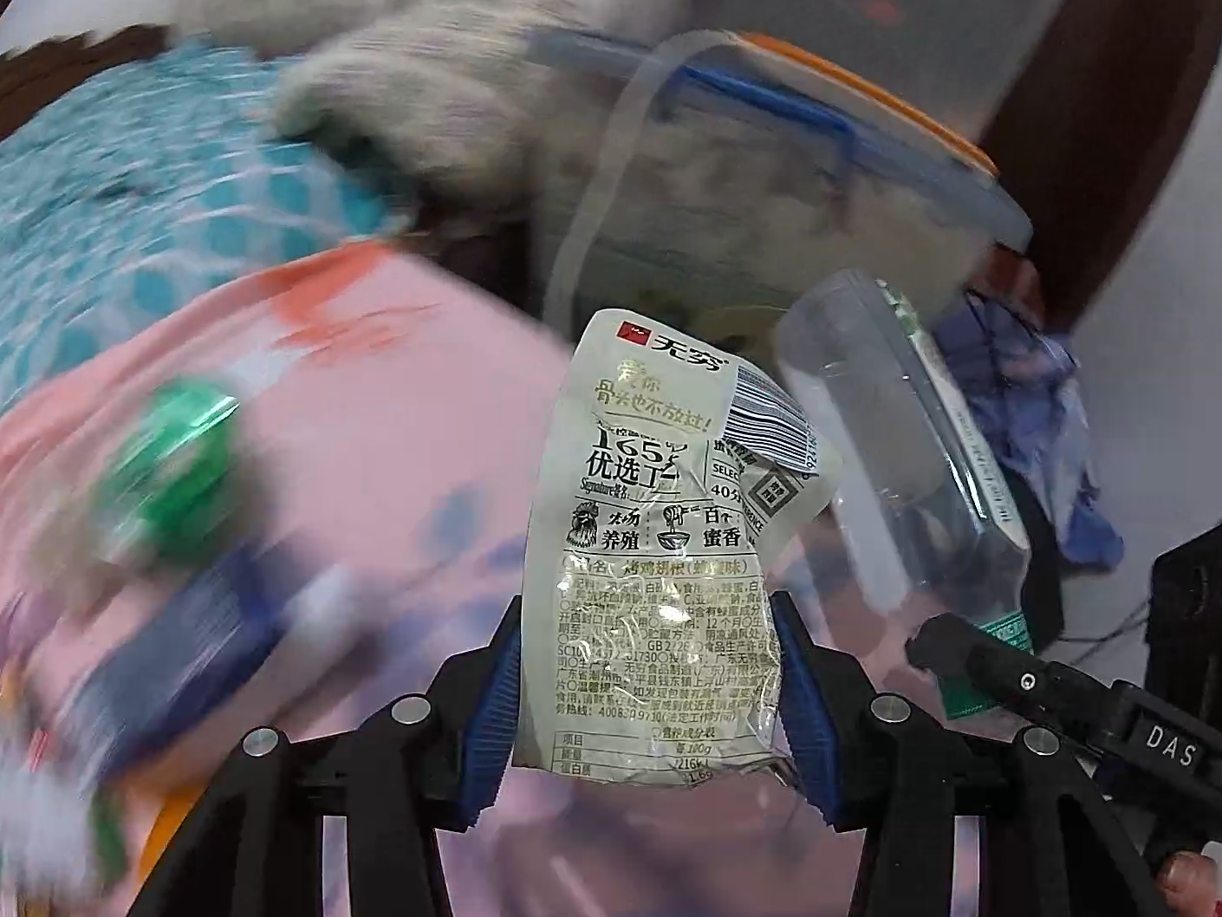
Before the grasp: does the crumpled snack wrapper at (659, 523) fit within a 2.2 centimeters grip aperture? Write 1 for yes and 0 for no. 0
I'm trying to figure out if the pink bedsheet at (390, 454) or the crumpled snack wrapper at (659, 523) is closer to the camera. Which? the crumpled snack wrapper
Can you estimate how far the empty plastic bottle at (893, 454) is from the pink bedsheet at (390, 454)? ~23.6 centimeters
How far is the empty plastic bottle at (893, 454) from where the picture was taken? ~18.6 centimeters
